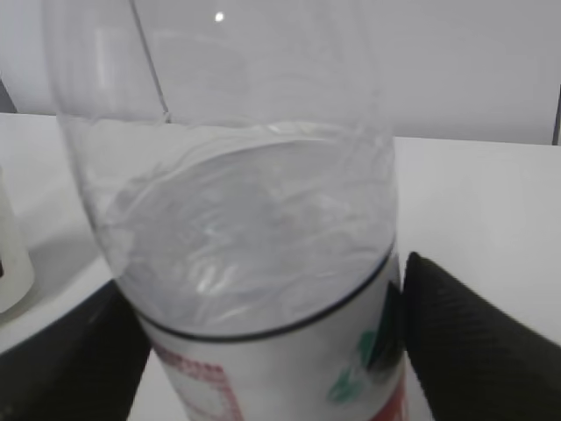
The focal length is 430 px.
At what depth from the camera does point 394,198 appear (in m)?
0.305

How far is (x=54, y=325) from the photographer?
8.7 centimetres

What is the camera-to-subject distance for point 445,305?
0.304 ft

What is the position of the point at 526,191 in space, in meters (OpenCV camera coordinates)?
(0.163, -0.002, 0.290)

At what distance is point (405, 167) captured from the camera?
1.128 feet

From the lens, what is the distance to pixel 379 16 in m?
0.360

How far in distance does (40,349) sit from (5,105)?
756mm

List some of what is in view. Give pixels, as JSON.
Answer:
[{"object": "bottle", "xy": [255, 264]}]

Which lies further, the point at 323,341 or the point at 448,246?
the point at 448,246

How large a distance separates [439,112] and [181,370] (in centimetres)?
35.2

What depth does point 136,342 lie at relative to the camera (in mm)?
106

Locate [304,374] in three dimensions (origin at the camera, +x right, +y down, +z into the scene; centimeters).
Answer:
(0.4, 3.3, 8.0)

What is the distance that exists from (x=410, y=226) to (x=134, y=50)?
38.9cm

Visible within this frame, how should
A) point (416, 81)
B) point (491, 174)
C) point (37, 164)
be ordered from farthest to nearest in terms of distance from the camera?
1. point (37, 164)
2. point (416, 81)
3. point (491, 174)

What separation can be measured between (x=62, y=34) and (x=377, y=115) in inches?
16.33

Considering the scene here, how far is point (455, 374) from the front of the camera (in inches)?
3.53

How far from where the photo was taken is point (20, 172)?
0.489 m

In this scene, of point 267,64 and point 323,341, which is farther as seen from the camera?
point 267,64
